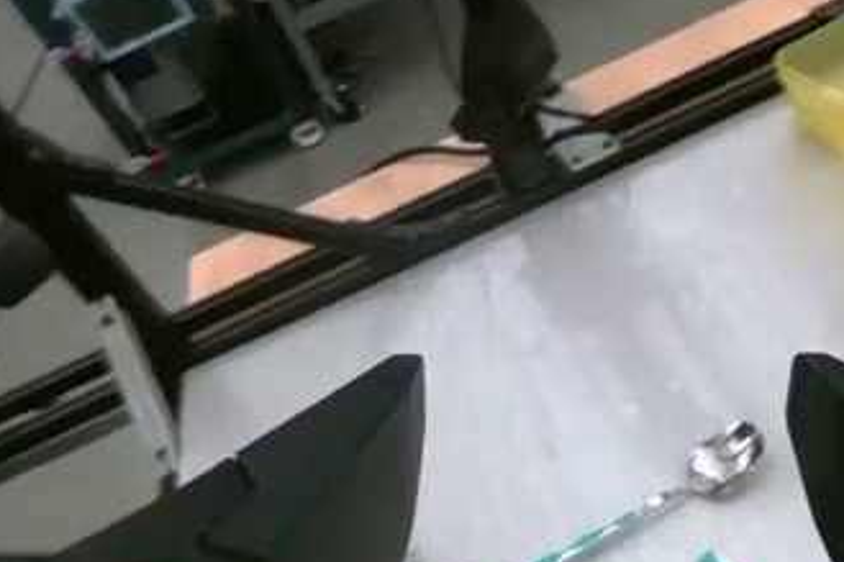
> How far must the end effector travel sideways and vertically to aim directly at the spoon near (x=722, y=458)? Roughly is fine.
11 centimeters to the right / 23 centimeters down
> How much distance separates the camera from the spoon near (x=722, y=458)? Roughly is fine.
49 centimeters
